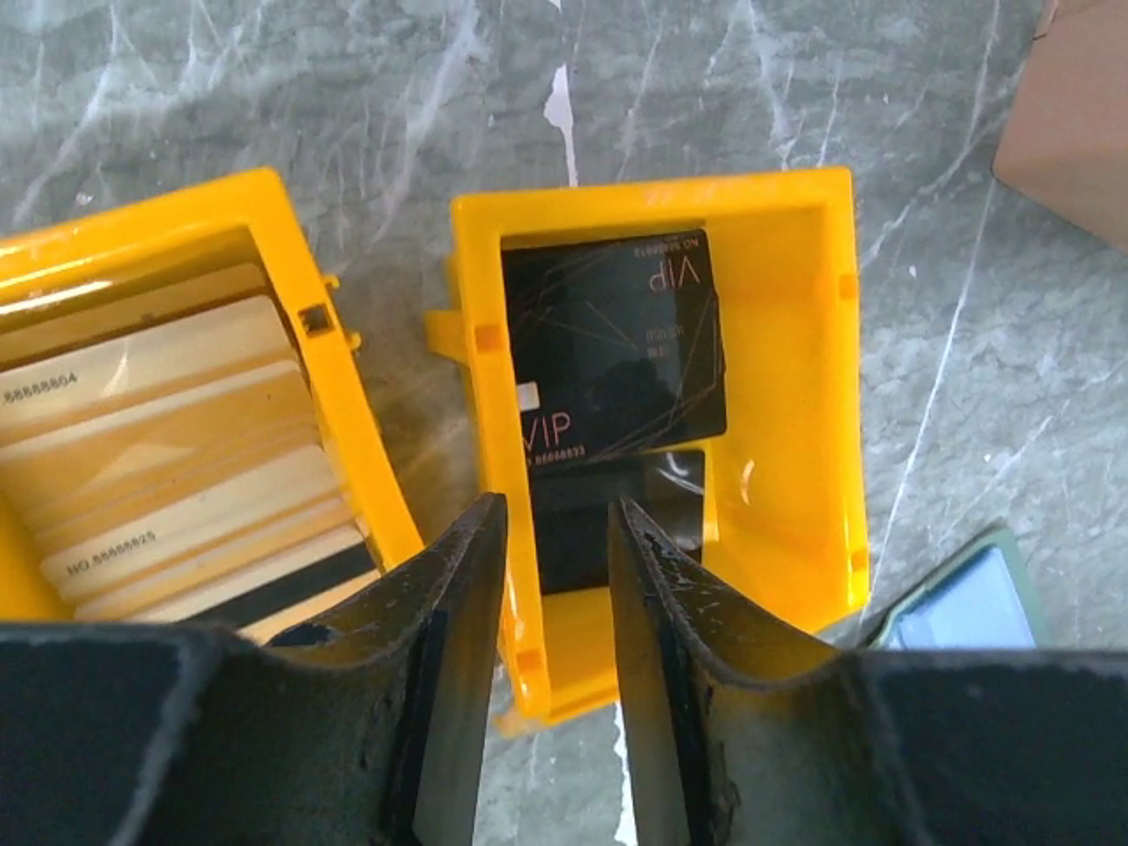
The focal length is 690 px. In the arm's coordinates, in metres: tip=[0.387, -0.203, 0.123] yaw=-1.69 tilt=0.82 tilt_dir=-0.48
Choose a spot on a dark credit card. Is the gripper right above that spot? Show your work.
Dark credit card: pixel (612, 318)
Going straight down, the gripper lands at: (522, 483)
Offset right in the image ≈ 0.045 m
Offset up in the image ≈ 0.046 m
Image right, in the arm's axes = (cos(yaw), sin(yaw)) = (cos(-1.69), sin(-1.69)) = (-0.119, -0.993)
Image up, in the arm's axes = (-sin(yaw), cos(yaw)) = (0.993, -0.119)
Move = offset right × image right + offset up × image up = 0.045 × (-0.119, -0.993) + 0.046 × (0.993, -0.119) = (0.040, -0.050) m
Goal = tip + move = (0.387, -0.203) + (0.040, -0.050) = (0.427, -0.253) m
Distance to move = √(0.040² + (-0.050)²) = 0.064 m
Lined up (within 0.02 m)? 0.064 ≥ 0.02, so no
